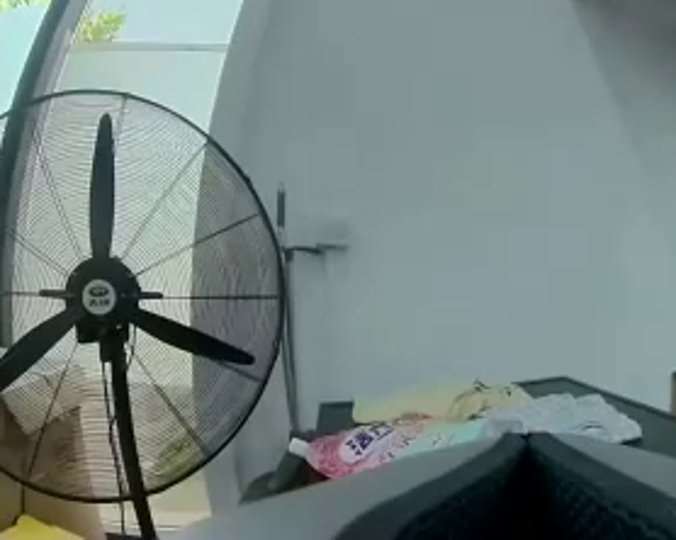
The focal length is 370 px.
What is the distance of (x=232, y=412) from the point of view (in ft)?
2.75

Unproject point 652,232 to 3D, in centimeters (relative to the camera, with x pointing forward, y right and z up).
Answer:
(104.3, 117.5, 15.3)

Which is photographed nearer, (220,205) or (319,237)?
(220,205)

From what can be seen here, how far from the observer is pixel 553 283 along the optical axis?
102.8 cm

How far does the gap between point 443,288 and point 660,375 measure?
100.0cm

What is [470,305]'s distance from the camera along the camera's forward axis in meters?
1.02

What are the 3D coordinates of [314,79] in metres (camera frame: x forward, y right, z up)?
(1.042, -0.096, 0.536)

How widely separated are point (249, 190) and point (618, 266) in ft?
3.92

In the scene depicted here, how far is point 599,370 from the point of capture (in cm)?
102.0

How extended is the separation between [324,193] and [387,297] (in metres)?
0.33

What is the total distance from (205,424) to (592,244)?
1234 millimetres

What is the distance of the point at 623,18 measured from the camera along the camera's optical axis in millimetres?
1078

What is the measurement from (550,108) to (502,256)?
57.6cm

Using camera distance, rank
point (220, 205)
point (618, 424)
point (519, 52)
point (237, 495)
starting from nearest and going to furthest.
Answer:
1. point (618, 424)
2. point (220, 205)
3. point (237, 495)
4. point (519, 52)

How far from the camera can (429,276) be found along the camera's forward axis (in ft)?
3.37

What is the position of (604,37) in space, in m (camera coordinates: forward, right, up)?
(1.070, 0.982, 0.999)

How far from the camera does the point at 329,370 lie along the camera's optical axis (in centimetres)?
101.7

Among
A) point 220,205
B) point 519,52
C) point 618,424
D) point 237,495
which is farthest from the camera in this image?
point 519,52

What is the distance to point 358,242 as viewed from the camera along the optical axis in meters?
1.03

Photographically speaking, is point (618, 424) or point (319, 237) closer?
point (618, 424)

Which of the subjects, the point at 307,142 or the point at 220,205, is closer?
the point at 220,205

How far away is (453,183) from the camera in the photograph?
1.03 m

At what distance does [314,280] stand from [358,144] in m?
0.39
